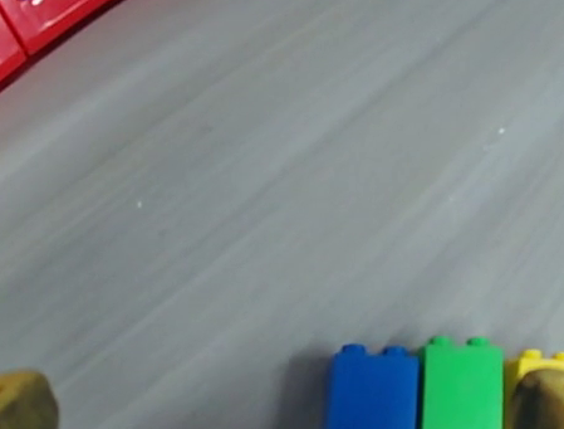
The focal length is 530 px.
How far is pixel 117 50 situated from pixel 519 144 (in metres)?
0.24

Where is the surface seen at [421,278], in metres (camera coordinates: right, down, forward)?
(0.064, 0.030, 0.234)

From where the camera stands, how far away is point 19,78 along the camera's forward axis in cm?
28.5

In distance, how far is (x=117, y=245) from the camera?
239 mm

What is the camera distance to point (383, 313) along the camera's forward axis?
0.23m

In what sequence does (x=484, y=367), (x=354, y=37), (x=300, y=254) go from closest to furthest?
1. (x=484, y=367)
2. (x=300, y=254)
3. (x=354, y=37)

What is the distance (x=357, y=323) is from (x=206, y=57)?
0.17 metres

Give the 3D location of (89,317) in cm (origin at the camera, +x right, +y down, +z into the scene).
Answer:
(-8.6, 4.8, 22.2)

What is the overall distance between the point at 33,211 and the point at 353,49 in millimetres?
201

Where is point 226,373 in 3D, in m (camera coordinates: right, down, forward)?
(-0.023, 0.067, 0.214)

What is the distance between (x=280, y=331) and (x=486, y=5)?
10.05 inches

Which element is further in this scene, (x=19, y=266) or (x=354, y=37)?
(x=354, y=37)

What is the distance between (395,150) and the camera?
265mm

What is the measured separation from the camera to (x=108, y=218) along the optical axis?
0.24m

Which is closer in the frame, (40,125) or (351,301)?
(351,301)

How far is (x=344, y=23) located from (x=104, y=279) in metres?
0.20

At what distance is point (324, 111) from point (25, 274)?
0.574ft

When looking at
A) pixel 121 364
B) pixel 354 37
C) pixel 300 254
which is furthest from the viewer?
pixel 354 37

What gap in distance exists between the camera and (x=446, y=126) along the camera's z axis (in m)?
0.27

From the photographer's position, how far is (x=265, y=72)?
287 millimetres

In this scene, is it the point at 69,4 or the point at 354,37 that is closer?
the point at 69,4

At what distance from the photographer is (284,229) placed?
0.803ft

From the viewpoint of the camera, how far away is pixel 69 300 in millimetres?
226
